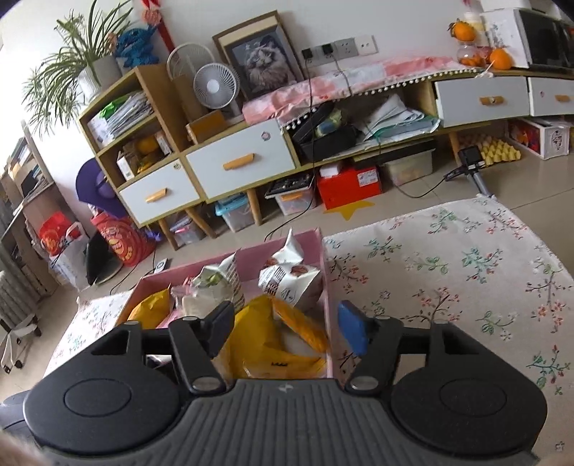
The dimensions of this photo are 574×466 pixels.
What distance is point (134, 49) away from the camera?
2.553ft

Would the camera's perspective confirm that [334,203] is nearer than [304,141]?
No

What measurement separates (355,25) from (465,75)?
498 mm

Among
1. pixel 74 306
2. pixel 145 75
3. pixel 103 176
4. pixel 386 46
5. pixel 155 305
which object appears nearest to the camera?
pixel 155 305

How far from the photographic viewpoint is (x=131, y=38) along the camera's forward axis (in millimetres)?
747

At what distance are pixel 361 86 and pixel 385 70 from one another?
0.126 meters

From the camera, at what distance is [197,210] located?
1126 mm

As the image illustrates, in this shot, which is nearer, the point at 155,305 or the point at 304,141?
the point at 155,305

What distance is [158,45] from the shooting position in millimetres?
852

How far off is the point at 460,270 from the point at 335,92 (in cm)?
76.0

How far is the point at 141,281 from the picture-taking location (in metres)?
0.332

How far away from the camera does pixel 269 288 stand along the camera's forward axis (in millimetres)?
231

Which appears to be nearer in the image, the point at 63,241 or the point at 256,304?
the point at 256,304

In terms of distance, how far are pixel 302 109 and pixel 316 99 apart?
61 mm

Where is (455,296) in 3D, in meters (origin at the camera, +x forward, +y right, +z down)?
(0.198, 0.151, 0.046)

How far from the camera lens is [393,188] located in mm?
962

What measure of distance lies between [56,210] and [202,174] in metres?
1.357

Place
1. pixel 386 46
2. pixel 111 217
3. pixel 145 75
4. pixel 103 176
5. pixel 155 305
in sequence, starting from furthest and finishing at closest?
pixel 111 217, pixel 103 176, pixel 386 46, pixel 145 75, pixel 155 305

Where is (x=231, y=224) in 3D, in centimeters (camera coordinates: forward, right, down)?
(114.4, -23.0, -8.6)

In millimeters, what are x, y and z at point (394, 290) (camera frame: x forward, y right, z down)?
(234, 102, 44)

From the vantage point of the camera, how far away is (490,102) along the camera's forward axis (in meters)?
0.650

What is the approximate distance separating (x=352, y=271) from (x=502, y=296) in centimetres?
15.8

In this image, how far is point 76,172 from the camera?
1253 millimetres
